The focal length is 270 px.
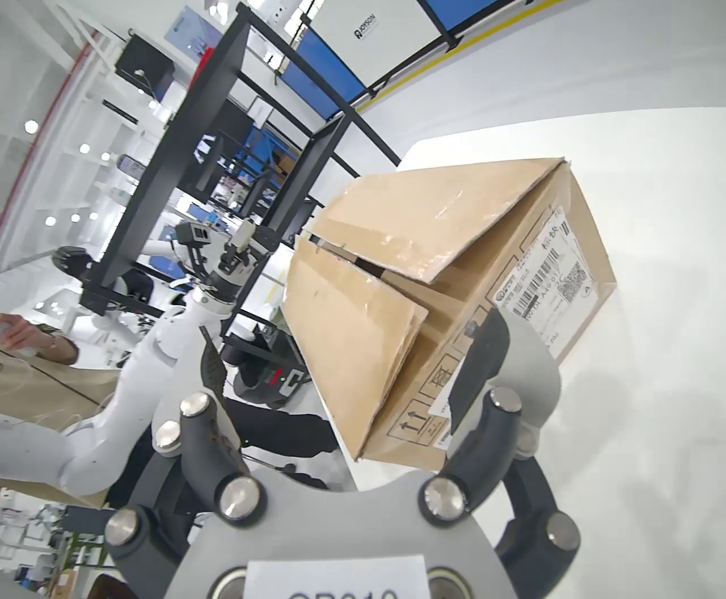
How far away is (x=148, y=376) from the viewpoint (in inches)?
18.06

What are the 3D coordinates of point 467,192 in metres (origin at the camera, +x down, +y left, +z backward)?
(-0.078, -0.086, -0.204)

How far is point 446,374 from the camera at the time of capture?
0.641 feet

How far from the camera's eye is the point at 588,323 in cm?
25.0

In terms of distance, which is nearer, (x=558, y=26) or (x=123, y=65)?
(x=558, y=26)

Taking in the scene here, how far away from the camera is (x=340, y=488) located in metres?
1.106

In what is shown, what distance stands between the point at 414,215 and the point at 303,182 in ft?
2.131

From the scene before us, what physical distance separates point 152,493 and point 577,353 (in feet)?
1.046

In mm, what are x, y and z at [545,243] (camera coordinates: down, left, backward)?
(-37, -134, -186)

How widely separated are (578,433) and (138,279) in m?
1.623

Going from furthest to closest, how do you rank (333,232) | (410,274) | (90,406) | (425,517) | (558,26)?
(558,26)
(90,406)
(333,232)
(410,274)
(425,517)

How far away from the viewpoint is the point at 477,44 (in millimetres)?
1955

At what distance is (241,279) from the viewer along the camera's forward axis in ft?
1.576

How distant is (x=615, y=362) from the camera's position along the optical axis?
22.4cm

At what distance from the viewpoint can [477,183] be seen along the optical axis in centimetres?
20.3

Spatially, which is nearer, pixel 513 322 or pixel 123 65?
pixel 513 322

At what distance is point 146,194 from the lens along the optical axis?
647mm

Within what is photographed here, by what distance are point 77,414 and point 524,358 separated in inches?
36.17

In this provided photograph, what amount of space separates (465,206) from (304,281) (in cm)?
23.6

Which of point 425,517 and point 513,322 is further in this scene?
point 513,322

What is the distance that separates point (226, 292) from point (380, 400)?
382 millimetres

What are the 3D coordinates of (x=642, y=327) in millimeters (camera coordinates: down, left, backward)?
(26, -248, -218)

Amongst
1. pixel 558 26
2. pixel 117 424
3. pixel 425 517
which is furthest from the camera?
pixel 558 26
